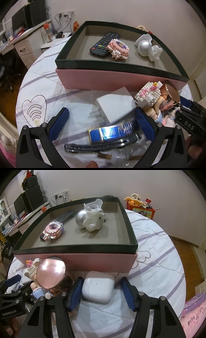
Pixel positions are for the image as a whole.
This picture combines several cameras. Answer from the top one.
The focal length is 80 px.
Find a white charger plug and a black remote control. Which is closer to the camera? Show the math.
White charger plug: pixel (116, 103), depth ≈ 10.1 cm
Black remote control: pixel (104, 45), depth ≈ 18.1 cm
Depths: 10.1 < 18.1
Answer: white charger plug
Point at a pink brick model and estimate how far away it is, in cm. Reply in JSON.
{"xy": [118, 49], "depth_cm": 15.3}
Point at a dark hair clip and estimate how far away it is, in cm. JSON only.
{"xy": [100, 145], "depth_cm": 7.3}
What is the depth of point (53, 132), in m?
0.060
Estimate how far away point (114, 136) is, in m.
0.081
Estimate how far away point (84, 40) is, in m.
0.216
